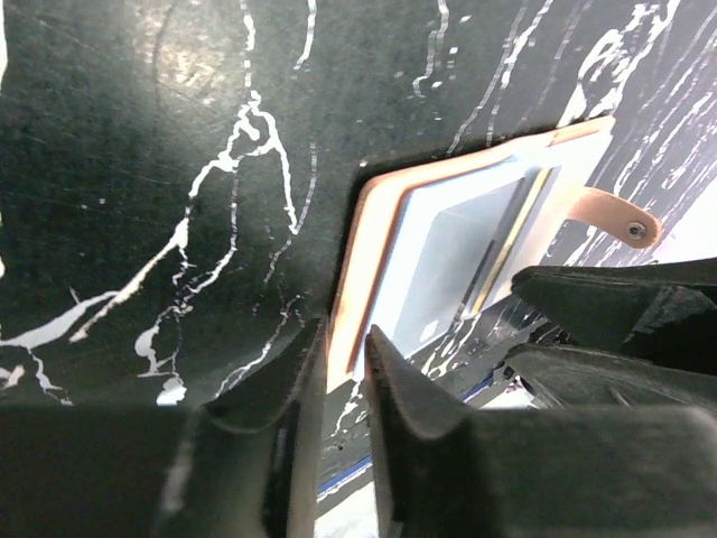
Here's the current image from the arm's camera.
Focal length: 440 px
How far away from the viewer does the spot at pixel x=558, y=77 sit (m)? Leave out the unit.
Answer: 0.158
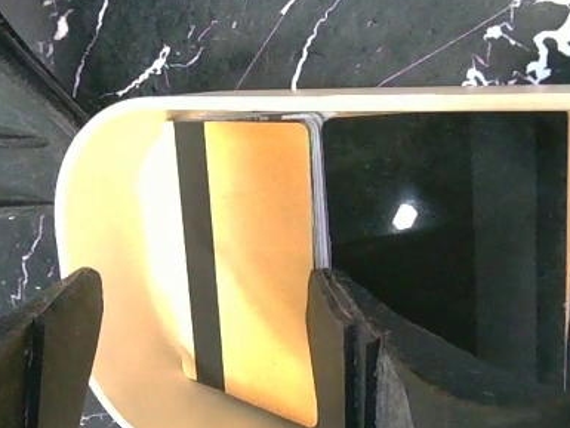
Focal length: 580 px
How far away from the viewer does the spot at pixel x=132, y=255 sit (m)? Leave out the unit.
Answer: 0.171
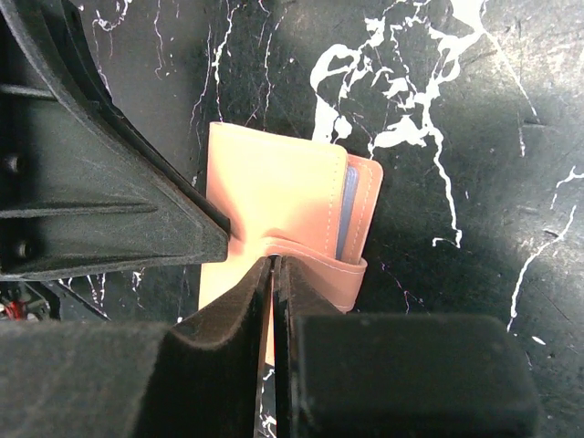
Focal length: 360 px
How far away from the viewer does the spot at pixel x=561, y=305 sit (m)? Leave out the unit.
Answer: 0.122
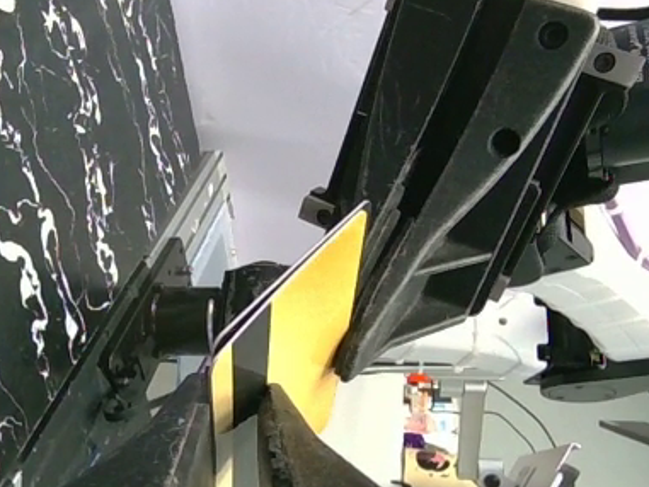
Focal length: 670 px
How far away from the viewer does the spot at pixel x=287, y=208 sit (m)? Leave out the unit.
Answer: 0.848
